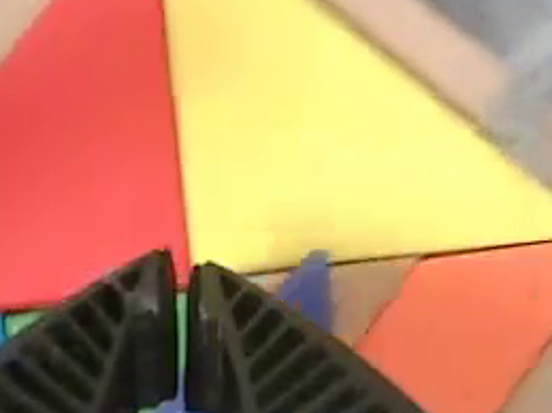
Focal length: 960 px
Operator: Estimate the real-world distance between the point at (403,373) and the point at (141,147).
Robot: 5.7cm
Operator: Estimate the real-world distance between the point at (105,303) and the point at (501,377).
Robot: 7.5cm
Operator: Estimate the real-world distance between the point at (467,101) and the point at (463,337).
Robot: 3.9cm
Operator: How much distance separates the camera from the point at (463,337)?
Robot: 16.1cm
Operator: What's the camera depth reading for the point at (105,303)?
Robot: 11.5cm
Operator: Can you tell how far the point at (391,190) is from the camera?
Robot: 16.1cm
